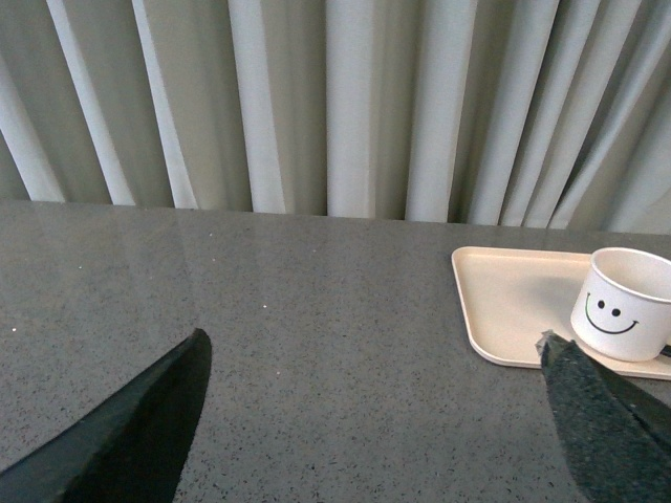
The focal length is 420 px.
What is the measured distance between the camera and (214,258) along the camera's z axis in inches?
23.29

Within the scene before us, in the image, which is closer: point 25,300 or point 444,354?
point 444,354

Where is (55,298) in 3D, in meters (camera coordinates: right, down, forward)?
(-0.343, 0.049, 0.508)

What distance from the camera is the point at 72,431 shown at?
0.066 meters

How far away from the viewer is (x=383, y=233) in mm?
665

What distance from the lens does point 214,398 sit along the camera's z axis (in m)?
0.378

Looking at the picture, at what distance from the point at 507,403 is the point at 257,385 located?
0.231m

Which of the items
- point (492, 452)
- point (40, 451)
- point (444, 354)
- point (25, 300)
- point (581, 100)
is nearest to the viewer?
point (40, 451)

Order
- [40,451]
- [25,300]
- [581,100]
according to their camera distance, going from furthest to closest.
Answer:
[581,100] → [25,300] → [40,451]

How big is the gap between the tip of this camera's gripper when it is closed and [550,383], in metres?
0.042

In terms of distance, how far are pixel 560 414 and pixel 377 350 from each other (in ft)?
1.145

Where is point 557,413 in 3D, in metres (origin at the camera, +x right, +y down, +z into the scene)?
(0.049, 0.035, 0.092)

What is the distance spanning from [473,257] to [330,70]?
0.331 metres

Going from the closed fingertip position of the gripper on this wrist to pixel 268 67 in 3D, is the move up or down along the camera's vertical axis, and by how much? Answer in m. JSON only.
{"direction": "up", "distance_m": 0.279}

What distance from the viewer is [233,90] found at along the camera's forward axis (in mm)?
631

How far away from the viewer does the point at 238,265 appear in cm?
57.5

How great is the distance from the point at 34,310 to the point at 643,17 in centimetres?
81.5

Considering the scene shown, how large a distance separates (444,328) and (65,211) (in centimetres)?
66.7

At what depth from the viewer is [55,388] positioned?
38.7cm

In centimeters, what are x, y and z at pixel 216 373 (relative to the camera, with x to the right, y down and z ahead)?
(-11.5, 11.2, 40.5)

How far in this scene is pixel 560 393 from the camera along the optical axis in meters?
0.091

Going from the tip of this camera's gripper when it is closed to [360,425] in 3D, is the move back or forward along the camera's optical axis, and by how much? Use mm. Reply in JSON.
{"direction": "forward", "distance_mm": 254}

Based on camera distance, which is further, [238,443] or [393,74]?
[393,74]

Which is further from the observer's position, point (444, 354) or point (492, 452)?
point (444, 354)

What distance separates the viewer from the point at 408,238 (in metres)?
0.651

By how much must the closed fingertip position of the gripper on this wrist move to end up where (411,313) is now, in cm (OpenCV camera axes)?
(8.0, 4.4, 38.5)

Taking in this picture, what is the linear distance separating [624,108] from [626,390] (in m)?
0.636
